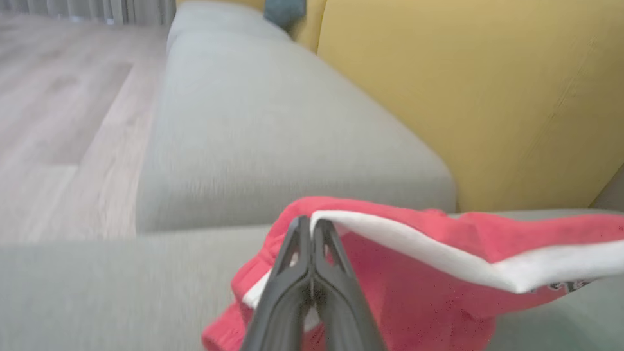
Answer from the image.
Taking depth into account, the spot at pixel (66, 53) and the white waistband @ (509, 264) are 250.1 centimeters apart.
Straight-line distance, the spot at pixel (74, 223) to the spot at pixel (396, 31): 98.0 centimeters.
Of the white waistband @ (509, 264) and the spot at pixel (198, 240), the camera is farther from the spot at pixel (198, 240).
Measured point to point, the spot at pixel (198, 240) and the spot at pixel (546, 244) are 26.9 centimeters apart.
